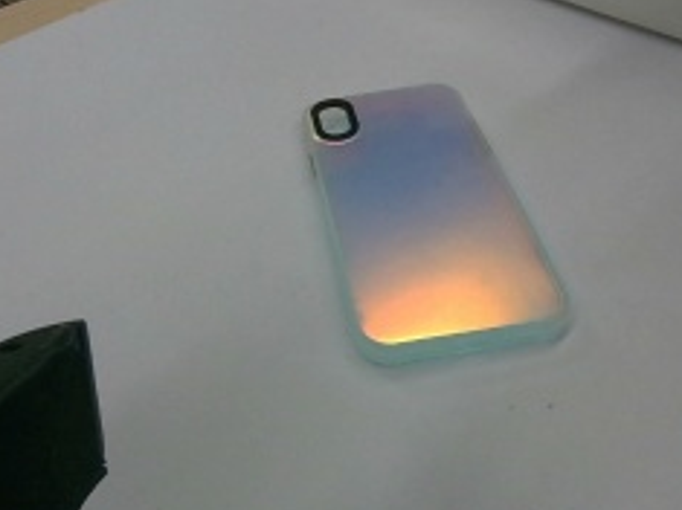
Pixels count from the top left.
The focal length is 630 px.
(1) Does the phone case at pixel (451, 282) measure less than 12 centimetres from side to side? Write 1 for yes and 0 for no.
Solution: 1
